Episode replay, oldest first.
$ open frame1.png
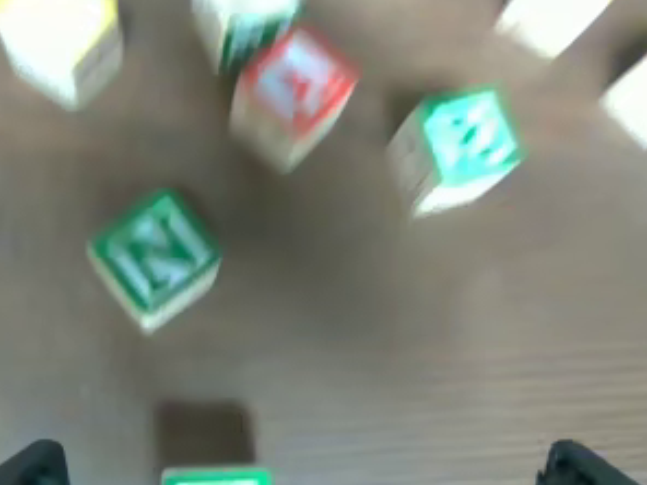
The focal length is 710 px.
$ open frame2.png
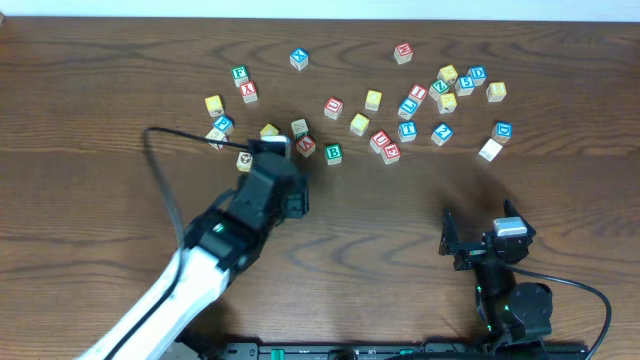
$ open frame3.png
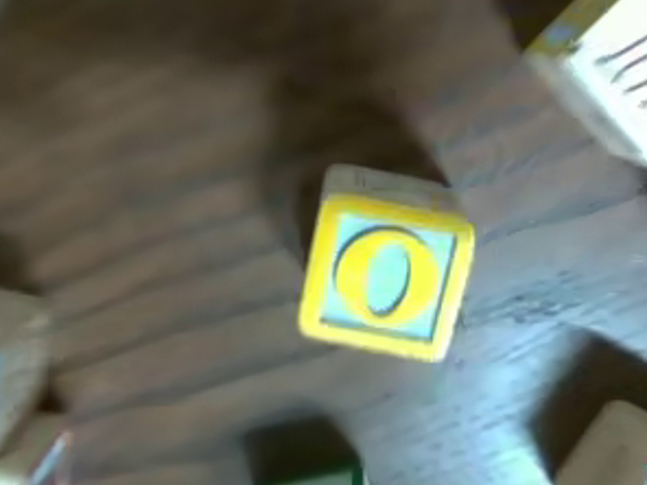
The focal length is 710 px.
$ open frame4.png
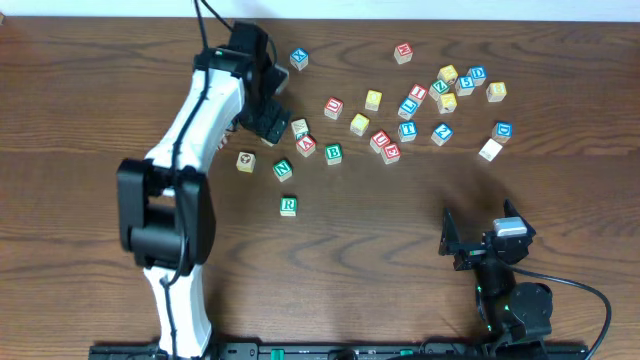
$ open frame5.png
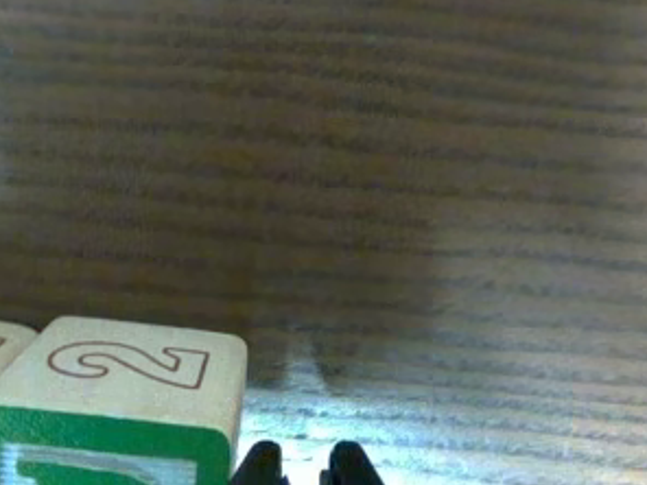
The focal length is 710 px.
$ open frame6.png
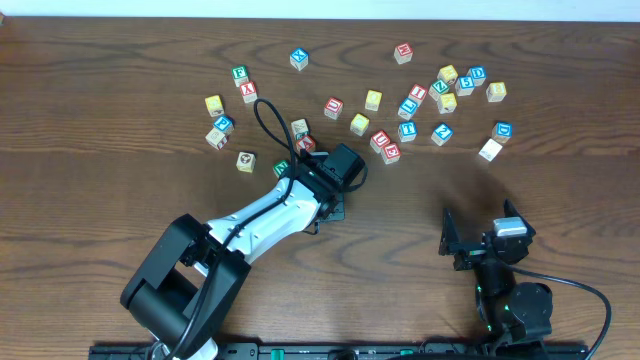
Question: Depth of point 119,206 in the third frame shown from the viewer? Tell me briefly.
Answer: 0.166m from the camera.

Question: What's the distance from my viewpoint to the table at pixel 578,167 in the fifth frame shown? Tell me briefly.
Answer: Estimated at 0.105m.

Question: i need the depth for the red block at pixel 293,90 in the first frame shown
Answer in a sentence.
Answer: Its depth is about 0.234m.

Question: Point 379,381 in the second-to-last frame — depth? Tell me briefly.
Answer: 0.111m, roughly.

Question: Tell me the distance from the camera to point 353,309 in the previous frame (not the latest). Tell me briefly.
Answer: Somewhere near 0.108m.

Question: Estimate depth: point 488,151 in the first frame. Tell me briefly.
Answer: Looks like 0.244m.

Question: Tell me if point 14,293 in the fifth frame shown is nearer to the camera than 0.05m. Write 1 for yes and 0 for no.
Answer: 0

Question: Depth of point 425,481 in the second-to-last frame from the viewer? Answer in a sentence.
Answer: It's 0.115m away.

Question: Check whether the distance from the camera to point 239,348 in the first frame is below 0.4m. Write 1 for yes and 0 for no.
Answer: 1

